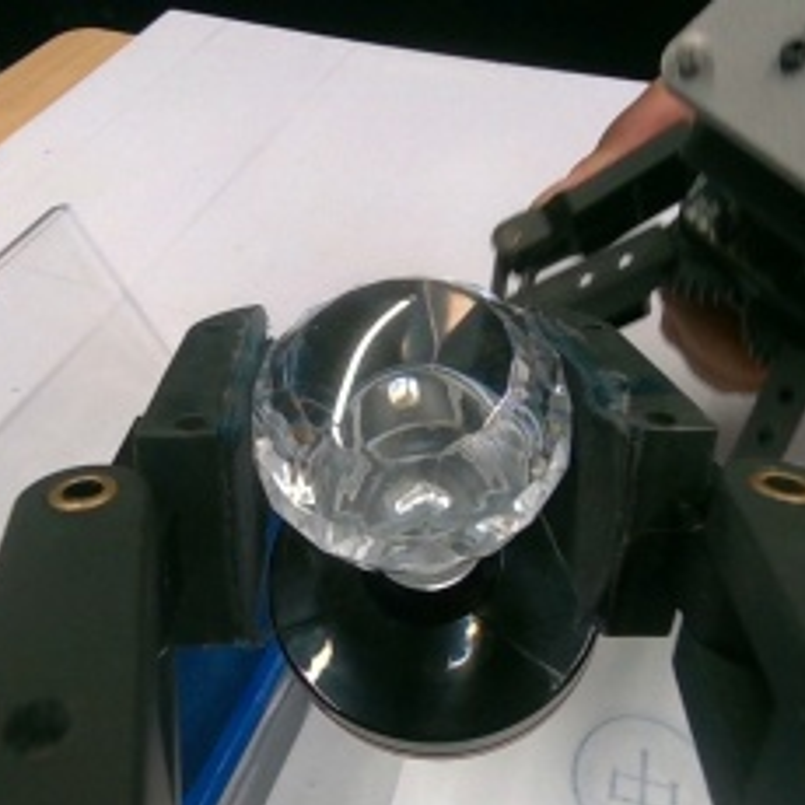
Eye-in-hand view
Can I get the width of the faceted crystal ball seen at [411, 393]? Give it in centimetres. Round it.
4 centimetres

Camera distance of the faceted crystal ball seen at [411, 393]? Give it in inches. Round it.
4 inches

